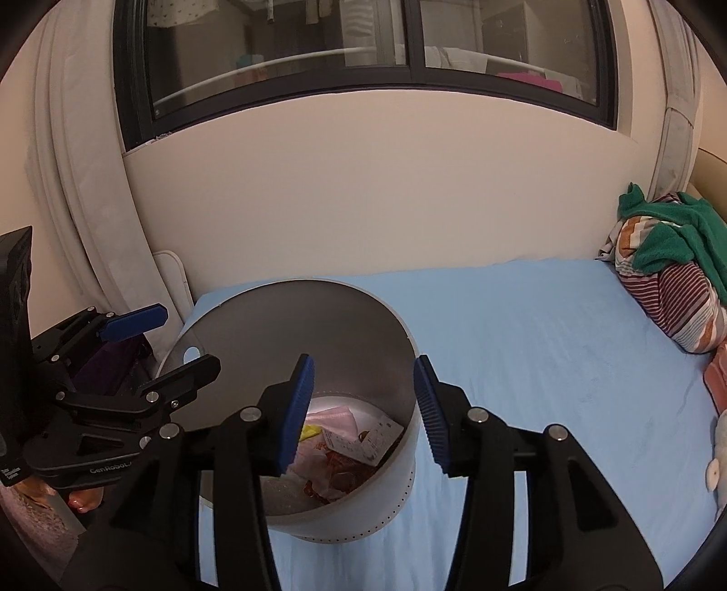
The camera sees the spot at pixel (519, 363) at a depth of 20 inches.
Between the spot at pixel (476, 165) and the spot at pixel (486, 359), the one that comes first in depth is the spot at pixel (486, 359).
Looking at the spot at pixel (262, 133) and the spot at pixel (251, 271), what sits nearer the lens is the spot at pixel (262, 133).
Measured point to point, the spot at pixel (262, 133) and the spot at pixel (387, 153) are 12 inches apart.
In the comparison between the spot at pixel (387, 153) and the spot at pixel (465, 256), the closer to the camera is the spot at pixel (387, 153).
